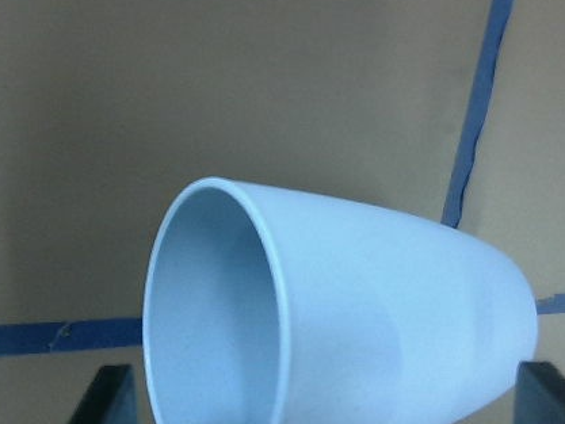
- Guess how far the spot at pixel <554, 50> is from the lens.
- 247 millimetres
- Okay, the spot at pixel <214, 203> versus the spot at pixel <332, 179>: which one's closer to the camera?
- the spot at pixel <214, 203>
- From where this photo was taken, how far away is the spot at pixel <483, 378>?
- 183 millimetres
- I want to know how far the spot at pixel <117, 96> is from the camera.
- 180 millimetres
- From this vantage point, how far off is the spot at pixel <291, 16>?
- 196 millimetres
